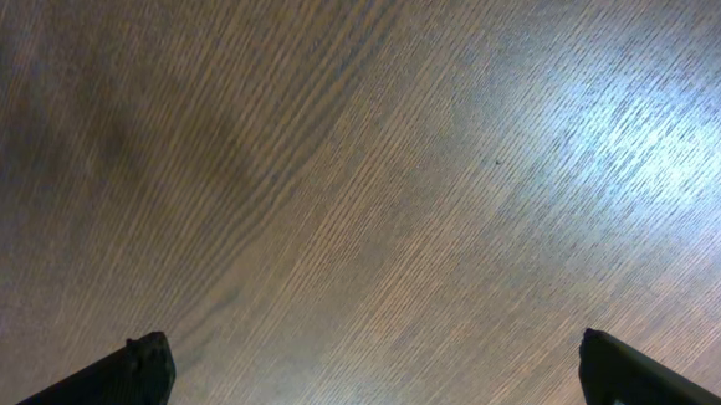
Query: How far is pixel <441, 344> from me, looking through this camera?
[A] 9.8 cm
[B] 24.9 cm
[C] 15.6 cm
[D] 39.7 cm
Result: B
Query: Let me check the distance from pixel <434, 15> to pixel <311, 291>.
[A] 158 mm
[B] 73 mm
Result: A
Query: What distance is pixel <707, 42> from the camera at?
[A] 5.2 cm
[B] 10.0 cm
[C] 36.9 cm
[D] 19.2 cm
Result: D
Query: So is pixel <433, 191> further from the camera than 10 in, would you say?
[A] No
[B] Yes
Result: A
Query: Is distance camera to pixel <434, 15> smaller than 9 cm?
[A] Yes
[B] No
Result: B
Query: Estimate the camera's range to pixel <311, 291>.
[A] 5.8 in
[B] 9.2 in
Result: B
